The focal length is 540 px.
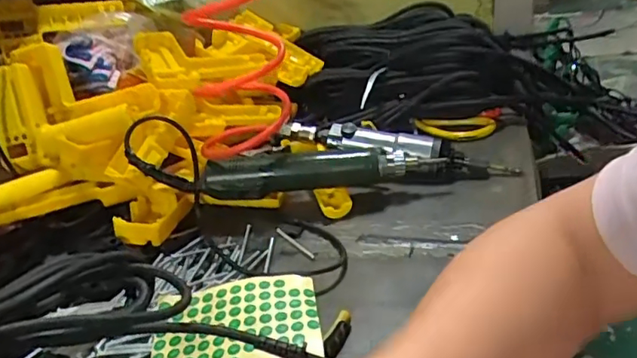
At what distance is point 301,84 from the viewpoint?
72.9 cm

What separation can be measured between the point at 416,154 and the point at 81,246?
1.223 ft

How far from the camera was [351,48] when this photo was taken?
74.4 centimetres

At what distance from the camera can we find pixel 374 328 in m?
0.43

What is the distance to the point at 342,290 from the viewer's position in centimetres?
45.9

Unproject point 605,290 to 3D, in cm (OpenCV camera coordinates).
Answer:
(15.3, 6.0, 27.8)

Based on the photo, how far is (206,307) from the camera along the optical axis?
1.469 ft

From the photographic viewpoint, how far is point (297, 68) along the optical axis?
0.74 metres

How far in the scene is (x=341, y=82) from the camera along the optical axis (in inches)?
28.00

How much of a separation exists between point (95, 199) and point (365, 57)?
0.39 m

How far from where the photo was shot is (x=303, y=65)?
755 millimetres

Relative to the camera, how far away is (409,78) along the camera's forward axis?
0.69 meters

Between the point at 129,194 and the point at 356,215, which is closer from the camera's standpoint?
the point at 356,215

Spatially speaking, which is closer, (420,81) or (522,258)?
(522,258)

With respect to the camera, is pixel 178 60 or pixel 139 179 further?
pixel 178 60

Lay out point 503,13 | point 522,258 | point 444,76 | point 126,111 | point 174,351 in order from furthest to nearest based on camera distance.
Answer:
point 503,13
point 444,76
point 126,111
point 174,351
point 522,258

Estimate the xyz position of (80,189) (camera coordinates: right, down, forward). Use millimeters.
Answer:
(-258, 11, 608)

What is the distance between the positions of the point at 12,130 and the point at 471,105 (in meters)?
0.54

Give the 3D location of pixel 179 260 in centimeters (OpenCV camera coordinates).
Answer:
(-13.2, 7.8, 52.9)

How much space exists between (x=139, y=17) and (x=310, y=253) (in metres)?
0.41

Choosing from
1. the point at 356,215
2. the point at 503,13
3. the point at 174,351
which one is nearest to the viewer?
the point at 174,351

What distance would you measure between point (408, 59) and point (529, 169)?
230 millimetres
